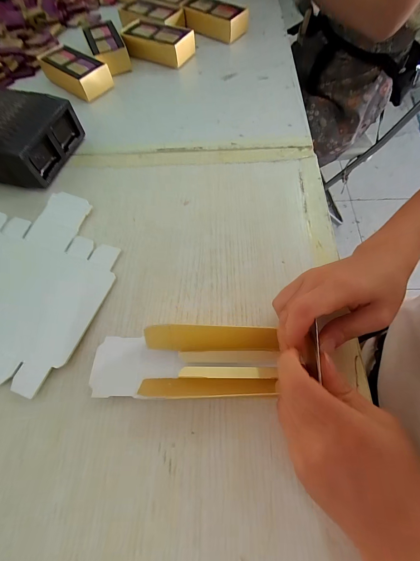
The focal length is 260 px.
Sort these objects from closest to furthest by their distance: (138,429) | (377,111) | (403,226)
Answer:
(138,429) → (403,226) → (377,111)

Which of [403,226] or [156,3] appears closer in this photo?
[403,226]

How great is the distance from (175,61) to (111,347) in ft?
1.548

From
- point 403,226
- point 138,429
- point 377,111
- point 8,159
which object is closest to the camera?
point 138,429

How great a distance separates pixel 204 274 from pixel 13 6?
0.716m

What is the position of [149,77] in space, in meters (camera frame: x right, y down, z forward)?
(-0.104, -0.351, 0.448)

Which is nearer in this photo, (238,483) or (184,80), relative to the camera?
(238,483)

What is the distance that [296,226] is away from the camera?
0.289m

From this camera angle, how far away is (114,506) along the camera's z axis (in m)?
0.191

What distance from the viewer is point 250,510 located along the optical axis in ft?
0.613

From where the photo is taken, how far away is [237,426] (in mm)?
210

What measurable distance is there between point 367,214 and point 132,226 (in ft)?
3.869

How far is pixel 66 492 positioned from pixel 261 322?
20.4 centimetres

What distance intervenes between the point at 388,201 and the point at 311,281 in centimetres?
127.6

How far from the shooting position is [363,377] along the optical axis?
0.714 ft

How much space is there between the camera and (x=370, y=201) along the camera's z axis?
119.1 centimetres

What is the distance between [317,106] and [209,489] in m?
0.790

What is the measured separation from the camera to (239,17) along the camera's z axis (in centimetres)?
44.9

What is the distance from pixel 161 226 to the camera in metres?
0.300

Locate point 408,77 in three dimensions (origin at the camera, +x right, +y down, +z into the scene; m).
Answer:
(0.478, -0.488, 0.623)

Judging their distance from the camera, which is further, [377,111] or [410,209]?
[377,111]

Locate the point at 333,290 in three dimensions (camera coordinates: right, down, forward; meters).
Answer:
(0.084, 0.007, 0.176)

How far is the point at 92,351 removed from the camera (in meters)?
0.242
